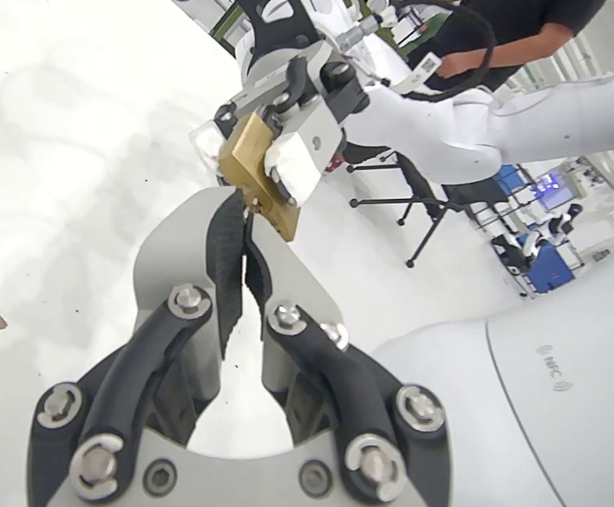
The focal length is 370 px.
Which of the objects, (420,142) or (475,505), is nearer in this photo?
(475,505)

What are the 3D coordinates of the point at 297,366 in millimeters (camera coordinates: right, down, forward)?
(-2, 24, 83)

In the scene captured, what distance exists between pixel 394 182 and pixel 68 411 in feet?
12.34

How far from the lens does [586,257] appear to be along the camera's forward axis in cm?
492.9

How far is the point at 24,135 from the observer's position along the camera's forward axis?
0.770ft

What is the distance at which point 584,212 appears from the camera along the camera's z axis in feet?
16.14

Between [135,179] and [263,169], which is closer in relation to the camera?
[263,169]

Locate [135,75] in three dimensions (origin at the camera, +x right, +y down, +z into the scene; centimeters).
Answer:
(-19.0, -20.0, 37.3)

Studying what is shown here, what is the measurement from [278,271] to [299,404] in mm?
35

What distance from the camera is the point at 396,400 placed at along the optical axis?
81 mm

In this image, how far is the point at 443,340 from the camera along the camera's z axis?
0.40m

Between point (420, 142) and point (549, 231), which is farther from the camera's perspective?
point (549, 231)

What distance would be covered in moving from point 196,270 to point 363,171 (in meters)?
3.19

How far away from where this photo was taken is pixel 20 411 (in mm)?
171

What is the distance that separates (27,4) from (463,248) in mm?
4767

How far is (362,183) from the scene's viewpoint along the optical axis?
3.04 meters

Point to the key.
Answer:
[247, 205]

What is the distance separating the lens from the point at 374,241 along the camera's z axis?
2592 mm
